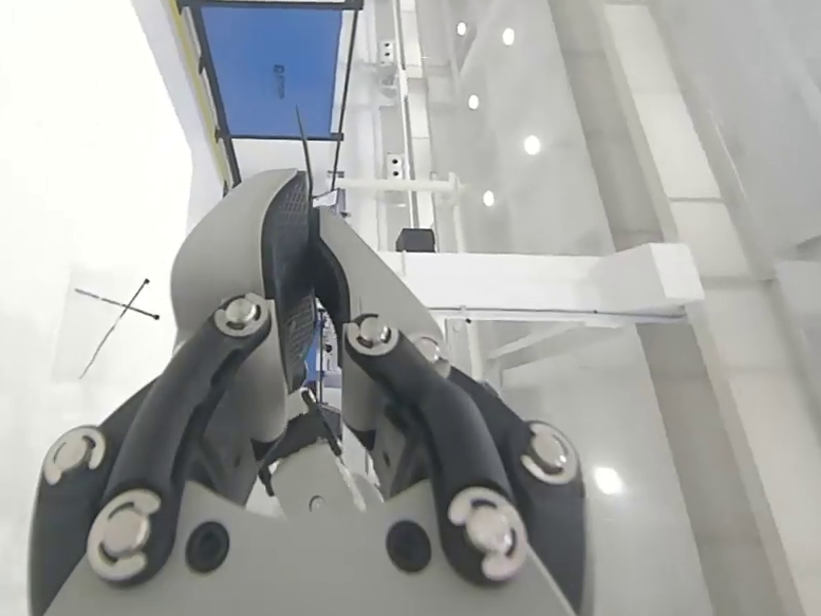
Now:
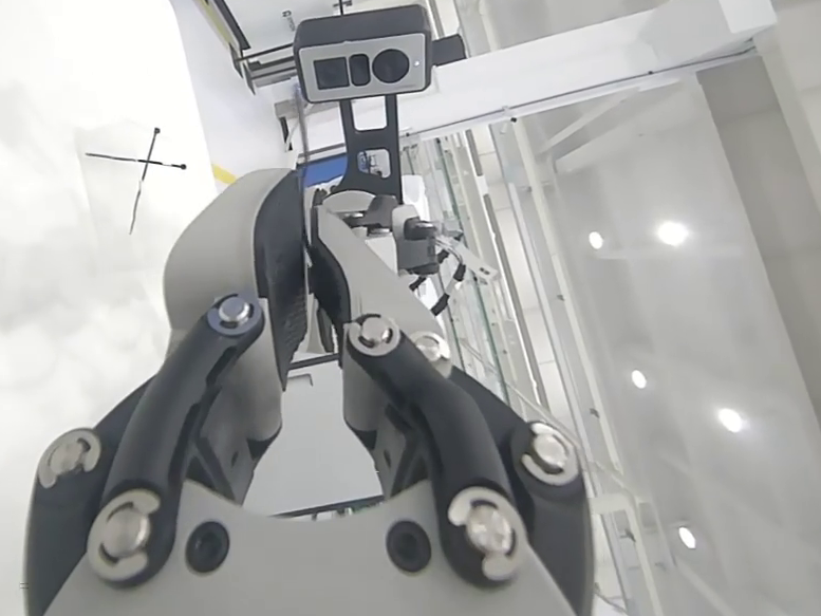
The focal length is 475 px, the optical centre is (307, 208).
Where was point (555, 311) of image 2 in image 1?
hidden
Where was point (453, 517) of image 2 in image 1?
on the gripper
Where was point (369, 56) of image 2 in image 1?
hidden
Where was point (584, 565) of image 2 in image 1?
on the gripper
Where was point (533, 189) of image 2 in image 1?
hidden
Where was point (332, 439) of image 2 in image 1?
out of view
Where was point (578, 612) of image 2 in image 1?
on the gripper
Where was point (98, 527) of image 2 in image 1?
on the gripper
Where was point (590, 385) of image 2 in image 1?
out of view
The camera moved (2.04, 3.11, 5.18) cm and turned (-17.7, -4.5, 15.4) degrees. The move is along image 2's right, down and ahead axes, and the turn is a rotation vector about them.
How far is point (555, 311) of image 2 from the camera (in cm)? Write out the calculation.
In image 1: hidden, so can't triangulate
Depth by eye ≈ 478.6 cm
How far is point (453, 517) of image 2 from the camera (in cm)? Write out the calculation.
In image 1: it moves with the camera, so can't triangulate
Depth by eye ≈ 5.9 cm
